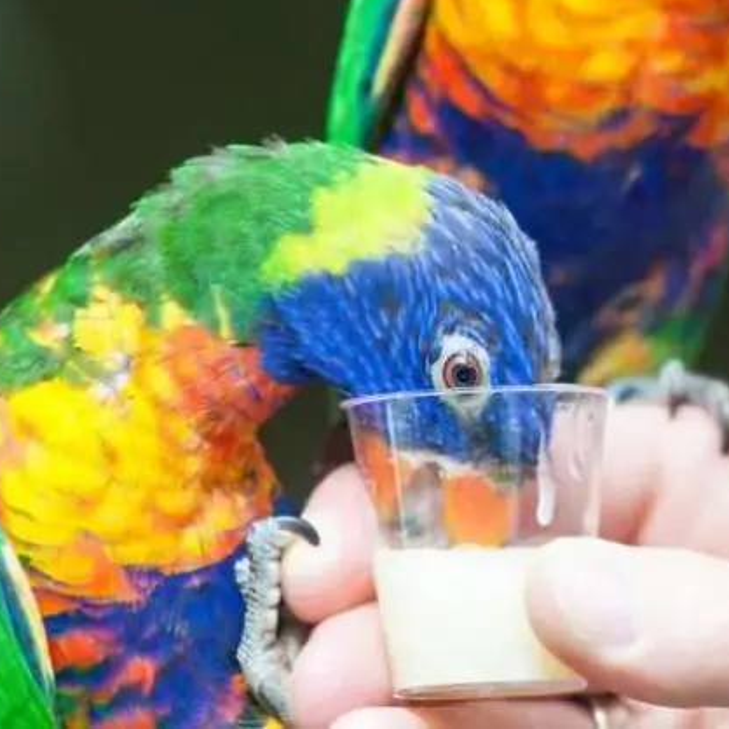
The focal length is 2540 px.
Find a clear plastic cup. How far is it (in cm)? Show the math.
Position in the image: (476, 527)
Opposite edges: (450, 700), (494, 388)
Span in pixels = sqrt((494 - 450)^2 + (700 - 388)^2) = 315 px
Physical span ≈ 4.6 cm
Depth = focal length * physical span / span in pixels = 2540 * 4.6 / 315 = 37.1 cm
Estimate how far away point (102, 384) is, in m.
0.397
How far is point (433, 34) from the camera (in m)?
0.479
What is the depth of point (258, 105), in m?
0.552
